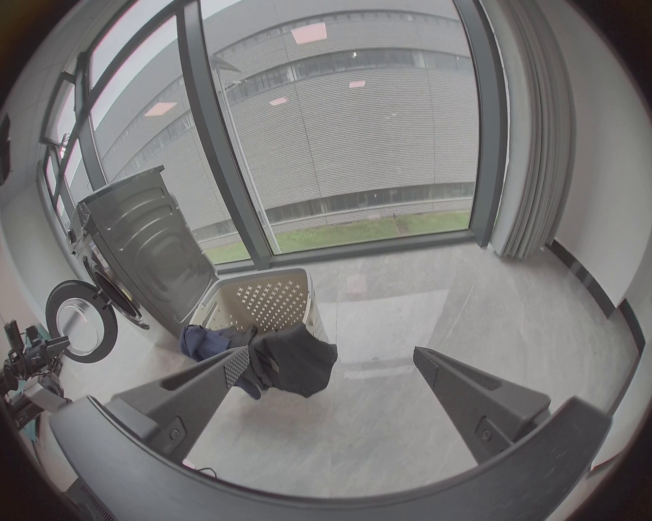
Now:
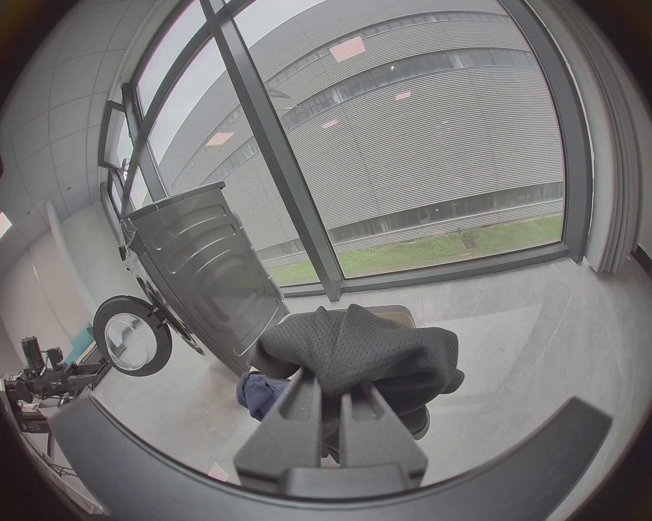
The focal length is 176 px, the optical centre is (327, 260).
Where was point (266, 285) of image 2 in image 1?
[200, 261]
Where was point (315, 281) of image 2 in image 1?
[246, 258]
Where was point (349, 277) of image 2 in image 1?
[278, 254]
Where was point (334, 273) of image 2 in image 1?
[263, 250]
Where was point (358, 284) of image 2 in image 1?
[285, 259]
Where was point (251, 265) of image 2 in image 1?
[187, 241]
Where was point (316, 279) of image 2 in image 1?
[247, 256]
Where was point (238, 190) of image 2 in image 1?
[174, 164]
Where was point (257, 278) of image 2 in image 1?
[192, 253]
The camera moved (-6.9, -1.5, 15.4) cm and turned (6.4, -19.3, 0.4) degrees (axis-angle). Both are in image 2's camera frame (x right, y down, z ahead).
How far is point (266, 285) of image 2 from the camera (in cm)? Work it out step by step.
Same point in image 1: (200, 261)
Lens distortion: too large to triangulate
Depth by eye ~ 75.9 cm
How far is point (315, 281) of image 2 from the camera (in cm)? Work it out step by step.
Same point in image 1: (246, 258)
Lens distortion: small
Without the rotation = (246, 258) rotated by (-6.4, 19.3, -0.4) degrees = (310, 278)
Shift in x = 310 - 315 = -5 px, too small to triangulate
Depth by eye ~ 128.6 cm
